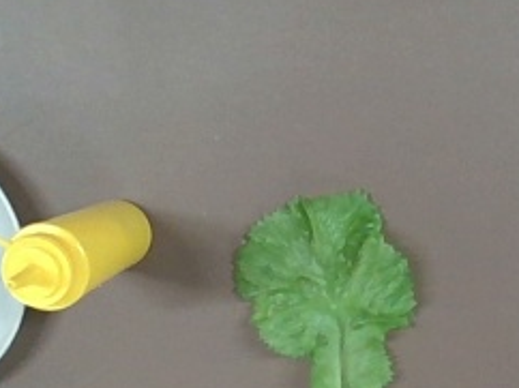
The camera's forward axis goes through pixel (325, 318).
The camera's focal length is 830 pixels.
**Question:** Where is the lettuce leaf located with respect to the camera? Answer as x, y, z in mm, with axes x forward, y left, z up.
**Answer:** (566, 1, 28)

